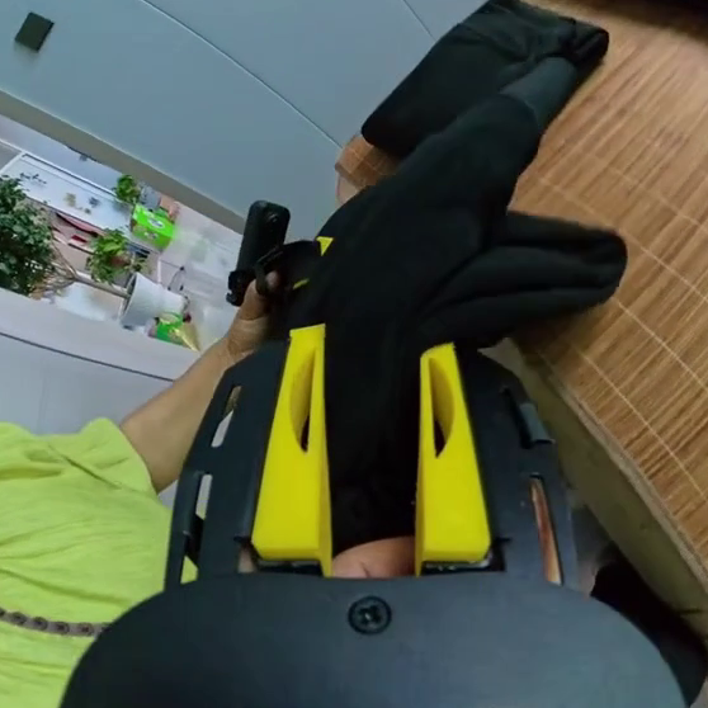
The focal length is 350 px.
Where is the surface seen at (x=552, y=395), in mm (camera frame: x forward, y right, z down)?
(300, 186, 40)

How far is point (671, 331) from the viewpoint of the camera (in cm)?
23.5

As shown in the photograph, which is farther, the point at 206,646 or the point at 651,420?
the point at 651,420

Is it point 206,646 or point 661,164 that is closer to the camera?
point 206,646

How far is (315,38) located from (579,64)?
0.911m

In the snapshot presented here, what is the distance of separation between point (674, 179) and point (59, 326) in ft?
7.119

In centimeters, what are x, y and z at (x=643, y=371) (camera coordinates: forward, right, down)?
(24.6, 25.2, 1.6)

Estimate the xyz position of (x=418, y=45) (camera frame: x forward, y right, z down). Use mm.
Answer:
(959, 208, -1093)

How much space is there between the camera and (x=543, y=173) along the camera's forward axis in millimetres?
353

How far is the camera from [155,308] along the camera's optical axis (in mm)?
2286

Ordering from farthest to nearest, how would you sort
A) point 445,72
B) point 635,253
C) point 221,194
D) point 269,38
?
point 221,194, point 269,38, point 445,72, point 635,253

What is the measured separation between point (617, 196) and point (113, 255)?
10.314 ft

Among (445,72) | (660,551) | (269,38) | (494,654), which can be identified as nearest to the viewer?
(494,654)

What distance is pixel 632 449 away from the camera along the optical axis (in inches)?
9.33

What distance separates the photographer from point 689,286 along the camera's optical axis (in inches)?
8.98

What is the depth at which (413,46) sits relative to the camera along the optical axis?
0.960 m

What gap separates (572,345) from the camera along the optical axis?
0.295 m

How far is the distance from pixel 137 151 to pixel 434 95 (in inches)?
39.33

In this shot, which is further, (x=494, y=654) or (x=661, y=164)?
(x=661, y=164)

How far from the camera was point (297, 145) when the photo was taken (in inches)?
44.47

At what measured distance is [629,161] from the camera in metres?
0.284

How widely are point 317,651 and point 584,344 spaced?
0.335m

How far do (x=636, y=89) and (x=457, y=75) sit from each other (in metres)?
0.242
